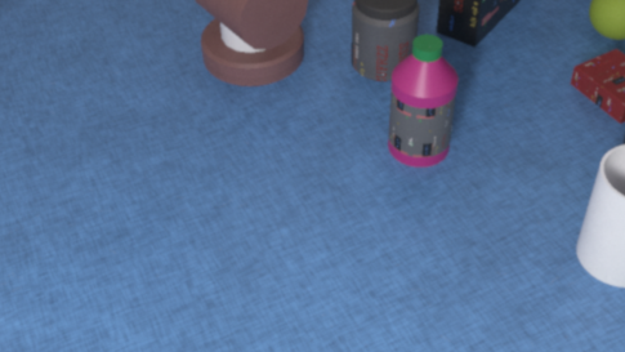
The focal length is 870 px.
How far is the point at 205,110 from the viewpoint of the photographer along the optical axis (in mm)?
1042

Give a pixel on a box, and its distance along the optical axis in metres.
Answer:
(610, 83), 1.018 metres

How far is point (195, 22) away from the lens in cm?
116.9

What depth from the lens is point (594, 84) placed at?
1023mm

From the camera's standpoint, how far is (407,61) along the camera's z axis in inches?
35.68

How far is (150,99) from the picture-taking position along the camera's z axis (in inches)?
41.62

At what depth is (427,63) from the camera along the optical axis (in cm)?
89.1

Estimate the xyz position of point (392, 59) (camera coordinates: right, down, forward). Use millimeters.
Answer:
(96, -139, 1042)

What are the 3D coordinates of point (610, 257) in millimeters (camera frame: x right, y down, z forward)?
(280, 76, 827)

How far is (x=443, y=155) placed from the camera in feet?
3.181

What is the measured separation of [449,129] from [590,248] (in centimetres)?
19.8

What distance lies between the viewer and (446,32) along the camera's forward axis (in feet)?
3.710
